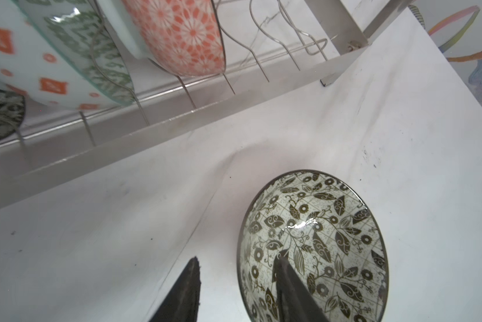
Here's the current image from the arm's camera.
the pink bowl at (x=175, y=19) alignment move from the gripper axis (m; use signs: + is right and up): -0.033, 0.103
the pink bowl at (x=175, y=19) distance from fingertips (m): 0.127
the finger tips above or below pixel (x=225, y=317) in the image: above
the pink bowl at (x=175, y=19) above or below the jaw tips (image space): above
